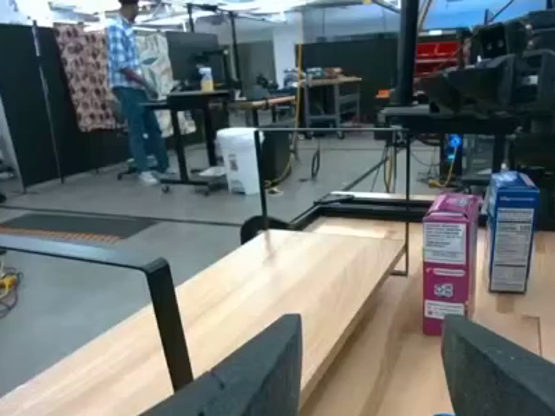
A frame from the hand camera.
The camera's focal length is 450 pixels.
[INFO] the pink Raisin Bran cereal box near (449, 220) distance from lens: 0.390 m
[INFO] breadth of the pink Raisin Bran cereal box near (449, 220): 0.045 m
[INFO] est. length of the pink Raisin Bran cereal box near (449, 220): 0.115 m
